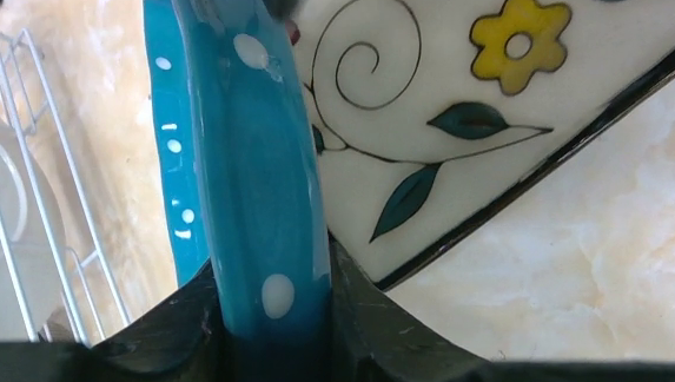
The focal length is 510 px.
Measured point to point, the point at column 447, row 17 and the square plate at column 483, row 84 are 1 in apart.
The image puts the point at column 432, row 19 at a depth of 8 in.
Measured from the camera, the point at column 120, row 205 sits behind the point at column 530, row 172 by 6 in.
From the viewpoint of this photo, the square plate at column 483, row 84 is 7 in away.
